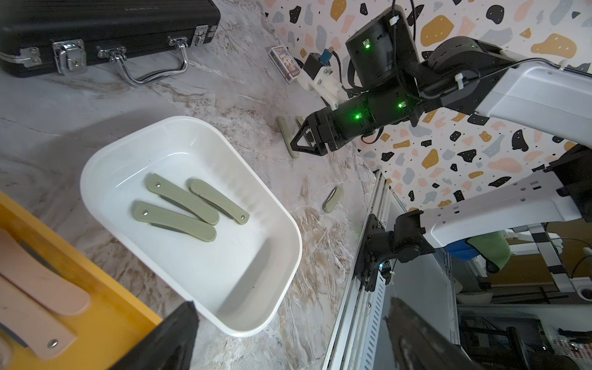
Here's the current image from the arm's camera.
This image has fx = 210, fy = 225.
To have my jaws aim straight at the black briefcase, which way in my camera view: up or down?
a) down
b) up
b
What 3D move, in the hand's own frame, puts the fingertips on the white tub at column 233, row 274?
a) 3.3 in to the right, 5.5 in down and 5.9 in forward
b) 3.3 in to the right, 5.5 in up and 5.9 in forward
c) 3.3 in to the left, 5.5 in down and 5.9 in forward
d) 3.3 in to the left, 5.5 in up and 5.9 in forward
c
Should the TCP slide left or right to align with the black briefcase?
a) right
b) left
b
